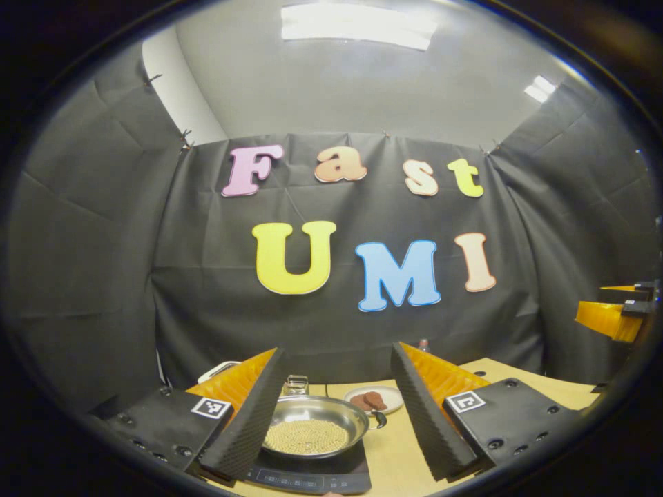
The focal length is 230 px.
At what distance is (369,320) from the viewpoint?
2.668 feet

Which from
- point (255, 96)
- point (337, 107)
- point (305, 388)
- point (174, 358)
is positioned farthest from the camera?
point (337, 107)

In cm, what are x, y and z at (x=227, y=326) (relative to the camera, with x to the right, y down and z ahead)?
(-42.7, 36.0, 78.0)

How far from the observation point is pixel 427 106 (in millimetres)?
1757

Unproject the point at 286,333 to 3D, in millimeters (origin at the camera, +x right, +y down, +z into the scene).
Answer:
(-178, 379, 792)

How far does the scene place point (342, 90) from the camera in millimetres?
1723

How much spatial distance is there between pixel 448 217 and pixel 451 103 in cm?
189.7

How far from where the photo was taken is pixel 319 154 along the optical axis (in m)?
1.065

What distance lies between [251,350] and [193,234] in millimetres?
636

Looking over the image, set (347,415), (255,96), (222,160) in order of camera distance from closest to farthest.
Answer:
(347,415), (222,160), (255,96)

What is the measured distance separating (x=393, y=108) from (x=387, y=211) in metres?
1.896

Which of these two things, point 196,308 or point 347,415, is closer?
point 347,415

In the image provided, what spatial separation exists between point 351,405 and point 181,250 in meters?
0.949

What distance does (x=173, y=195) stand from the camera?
929mm

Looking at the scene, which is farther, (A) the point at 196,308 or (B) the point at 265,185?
(B) the point at 265,185

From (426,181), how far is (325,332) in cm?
93.0

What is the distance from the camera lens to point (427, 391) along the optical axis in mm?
72

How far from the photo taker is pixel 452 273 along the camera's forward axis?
33.73 inches

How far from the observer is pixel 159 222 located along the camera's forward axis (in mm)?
866

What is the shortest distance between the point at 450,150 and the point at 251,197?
1195mm

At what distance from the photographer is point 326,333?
79.9cm

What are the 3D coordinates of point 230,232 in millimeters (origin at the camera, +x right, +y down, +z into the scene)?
(-441, -82, 887)
